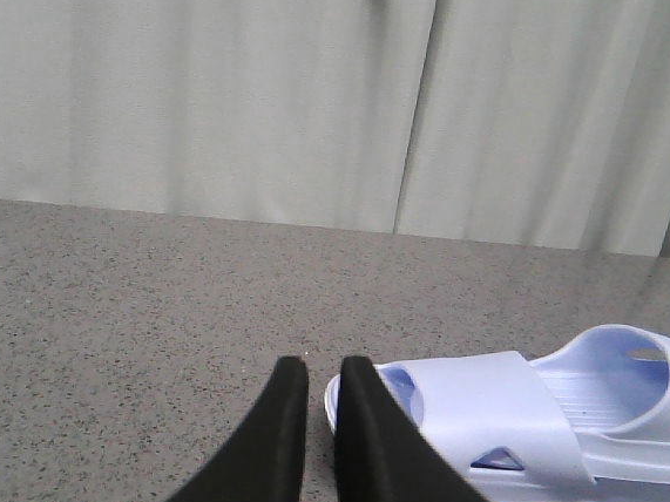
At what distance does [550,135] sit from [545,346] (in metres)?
0.30

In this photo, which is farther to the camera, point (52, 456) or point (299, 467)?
point (52, 456)

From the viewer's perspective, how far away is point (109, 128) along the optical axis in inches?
21.95

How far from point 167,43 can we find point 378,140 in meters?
0.24

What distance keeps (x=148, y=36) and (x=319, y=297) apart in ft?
0.96

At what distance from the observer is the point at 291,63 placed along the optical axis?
580 millimetres

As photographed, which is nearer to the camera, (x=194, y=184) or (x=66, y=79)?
(x=66, y=79)

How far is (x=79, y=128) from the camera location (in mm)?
549

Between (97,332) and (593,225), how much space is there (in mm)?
625

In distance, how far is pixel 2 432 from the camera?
11.95 inches

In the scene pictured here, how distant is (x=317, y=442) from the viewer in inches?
13.50

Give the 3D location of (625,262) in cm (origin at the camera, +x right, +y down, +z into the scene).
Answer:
(37.1, 1.4, 75.2)

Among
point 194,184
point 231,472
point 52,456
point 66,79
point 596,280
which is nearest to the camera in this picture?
point 231,472

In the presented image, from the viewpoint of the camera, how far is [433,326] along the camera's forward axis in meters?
0.50

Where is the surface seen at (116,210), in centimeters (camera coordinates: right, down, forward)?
(-22.3, -4.1, 58.9)

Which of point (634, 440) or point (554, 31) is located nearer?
point (634, 440)

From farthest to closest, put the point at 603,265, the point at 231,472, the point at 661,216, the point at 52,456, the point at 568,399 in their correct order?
1. the point at 661,216
2. the point at 603,265
3. the point at 568,399
4. the point at 52,456
5. the point at 231,472

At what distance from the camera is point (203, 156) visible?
23.70 inches

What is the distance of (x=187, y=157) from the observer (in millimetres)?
597

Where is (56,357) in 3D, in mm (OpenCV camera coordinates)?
(-175, 67, 366)

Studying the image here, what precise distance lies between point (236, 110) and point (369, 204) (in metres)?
0.18

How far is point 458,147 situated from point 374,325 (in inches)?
10.81

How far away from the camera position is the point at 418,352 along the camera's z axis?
0.45 metres
